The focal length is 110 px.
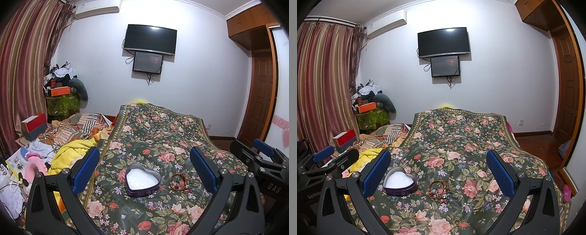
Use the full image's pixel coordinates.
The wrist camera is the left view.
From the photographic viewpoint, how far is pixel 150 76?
60.74 inches

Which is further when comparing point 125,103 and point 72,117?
point 125,103

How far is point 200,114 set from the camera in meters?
1.723

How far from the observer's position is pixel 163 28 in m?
1.240

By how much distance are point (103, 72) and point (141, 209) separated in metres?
1.715

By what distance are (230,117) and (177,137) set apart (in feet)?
6.220

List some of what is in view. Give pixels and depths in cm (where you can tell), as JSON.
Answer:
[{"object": "floral cloth", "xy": [153, 137]}, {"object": "purple heart-shaped tin", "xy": [143, 180], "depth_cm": 27.0}, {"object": "yellow blanket", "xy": [72, 150], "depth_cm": 40.1}]

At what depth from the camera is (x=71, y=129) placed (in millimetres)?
762

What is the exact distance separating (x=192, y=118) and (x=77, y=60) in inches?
74.39

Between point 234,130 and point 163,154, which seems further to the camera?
point 234,130

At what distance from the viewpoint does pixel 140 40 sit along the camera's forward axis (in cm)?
131.5

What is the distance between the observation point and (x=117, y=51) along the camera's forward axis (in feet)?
4.664

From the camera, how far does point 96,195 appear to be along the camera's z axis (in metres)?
0.222

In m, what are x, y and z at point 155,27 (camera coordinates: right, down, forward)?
(0.152, -1.312, 1.239)

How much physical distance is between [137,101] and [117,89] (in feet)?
1.153

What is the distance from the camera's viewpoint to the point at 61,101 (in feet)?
3.900

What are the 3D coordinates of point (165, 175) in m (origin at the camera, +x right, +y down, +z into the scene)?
(0.065, 0.186, 0.311)

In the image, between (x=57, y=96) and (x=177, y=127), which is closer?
(x=177, y=127)
